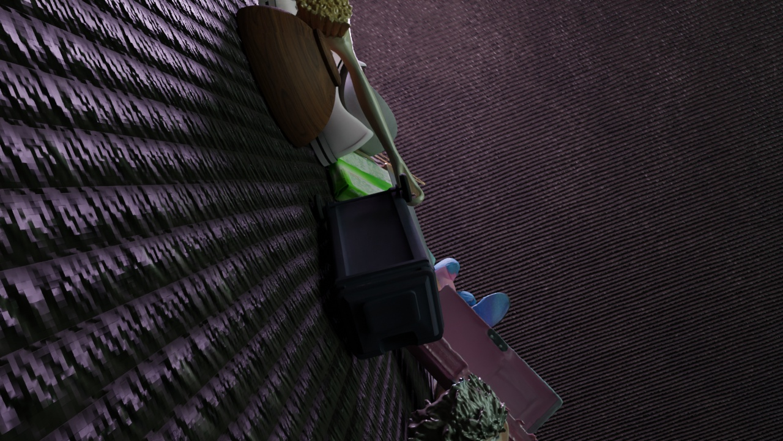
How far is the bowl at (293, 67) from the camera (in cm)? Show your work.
Edge pixels: (246, 6), (307, 145)
Actual span ≈ 15.5 cm
Apparent span = √((307 − 246)² + (145 − 6)²) = 152 px
Focal length ≈ 560 px
Depth = focal length × actual span ÷ apparent span = 560 × 15.5 ÷ 152 = 57.1 cm
